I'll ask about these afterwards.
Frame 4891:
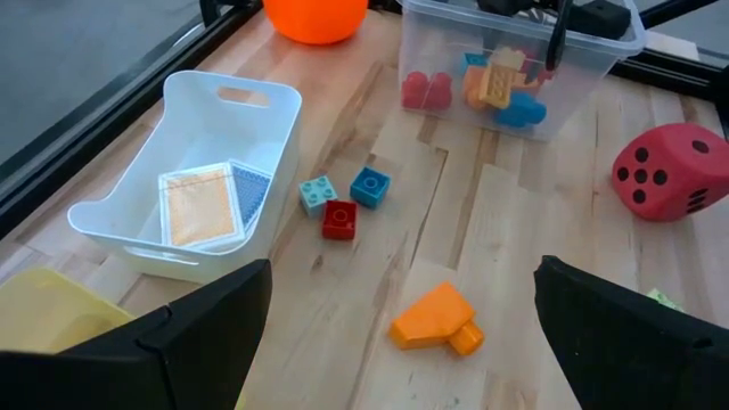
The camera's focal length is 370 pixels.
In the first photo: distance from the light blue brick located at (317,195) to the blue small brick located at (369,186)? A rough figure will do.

6 centimetres

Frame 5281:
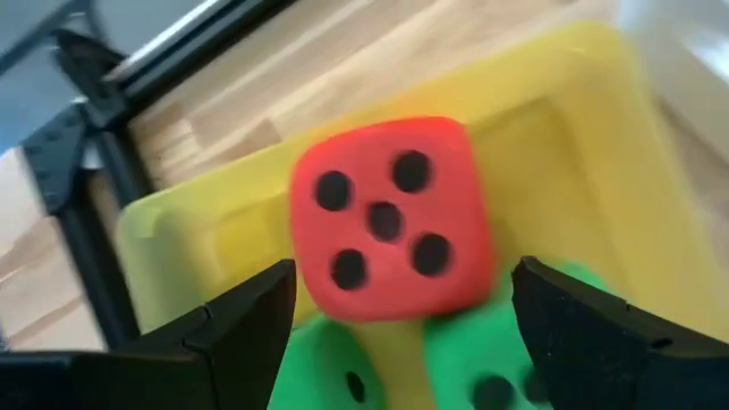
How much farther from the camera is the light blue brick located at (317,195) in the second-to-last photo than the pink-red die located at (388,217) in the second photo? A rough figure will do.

22 centimetres

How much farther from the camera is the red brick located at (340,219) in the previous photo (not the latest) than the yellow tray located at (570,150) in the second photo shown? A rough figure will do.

16 centimetres

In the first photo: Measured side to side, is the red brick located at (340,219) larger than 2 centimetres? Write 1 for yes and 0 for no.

1

